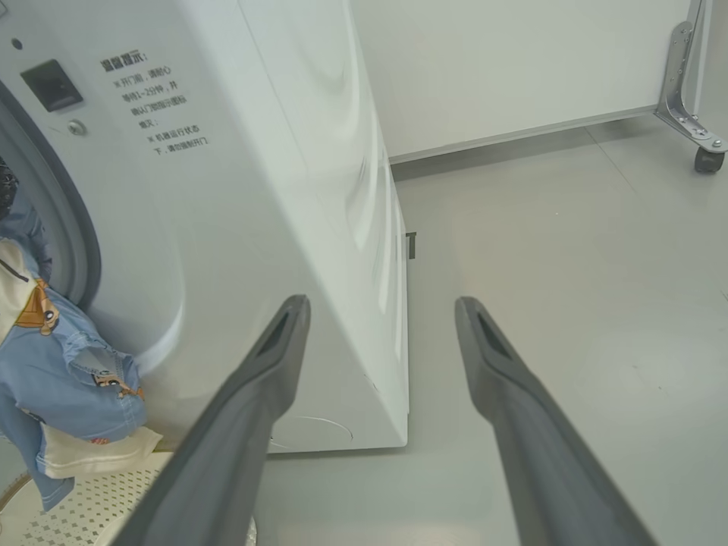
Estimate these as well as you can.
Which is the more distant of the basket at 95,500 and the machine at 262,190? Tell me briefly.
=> That would be the basket.
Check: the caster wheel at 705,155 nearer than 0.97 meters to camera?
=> yep
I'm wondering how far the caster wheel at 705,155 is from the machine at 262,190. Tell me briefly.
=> It's about 0.784 meters.
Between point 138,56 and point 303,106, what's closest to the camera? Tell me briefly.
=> Point 138,56 is closer to the camera.
